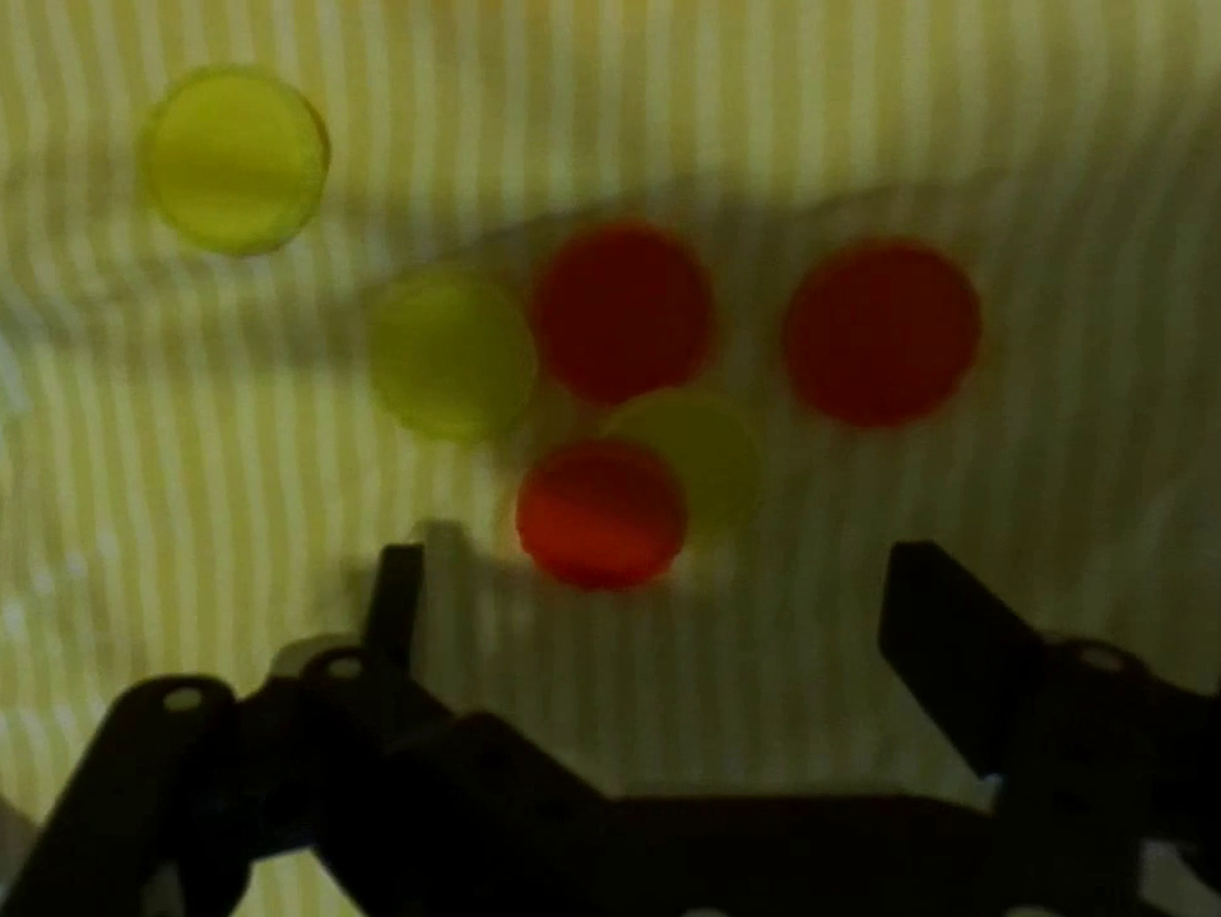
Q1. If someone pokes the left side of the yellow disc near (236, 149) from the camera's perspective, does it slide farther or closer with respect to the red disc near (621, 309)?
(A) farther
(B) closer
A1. (B)

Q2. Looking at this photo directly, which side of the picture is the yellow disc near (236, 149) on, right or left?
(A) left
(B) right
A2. (A)

